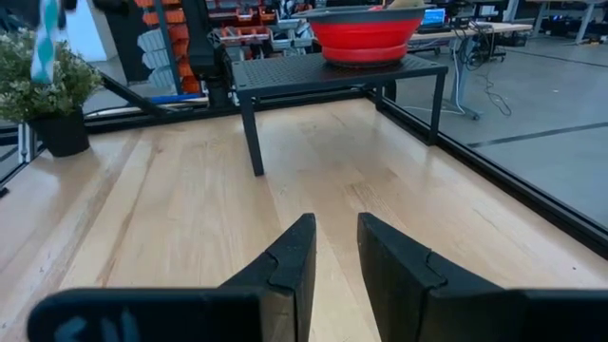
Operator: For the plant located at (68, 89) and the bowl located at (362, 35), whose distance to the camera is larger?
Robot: The plant.
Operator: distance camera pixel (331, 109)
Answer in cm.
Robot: 73.3 cm.
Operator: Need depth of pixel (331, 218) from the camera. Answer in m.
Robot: 0.382 m.
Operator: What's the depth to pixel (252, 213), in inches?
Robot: 15.7 in.
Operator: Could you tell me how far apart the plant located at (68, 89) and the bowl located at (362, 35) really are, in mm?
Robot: 498 mm.
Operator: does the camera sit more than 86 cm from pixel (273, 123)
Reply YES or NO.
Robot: NO.
